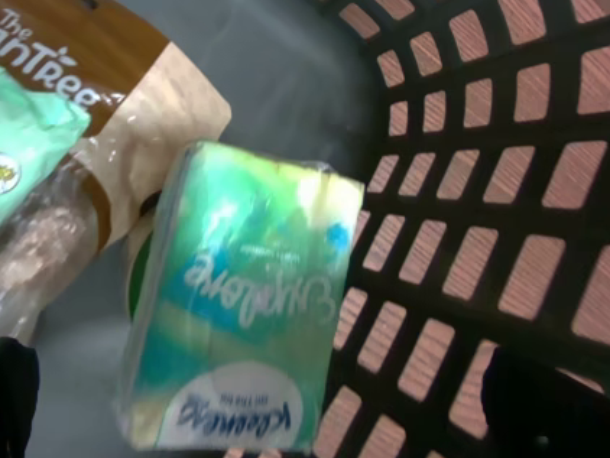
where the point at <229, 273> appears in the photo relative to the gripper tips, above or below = above
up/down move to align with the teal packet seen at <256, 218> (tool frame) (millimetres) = up by 18
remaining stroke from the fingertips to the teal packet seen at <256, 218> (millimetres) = 30
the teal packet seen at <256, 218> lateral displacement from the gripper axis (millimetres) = right by 1
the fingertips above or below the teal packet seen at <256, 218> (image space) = below
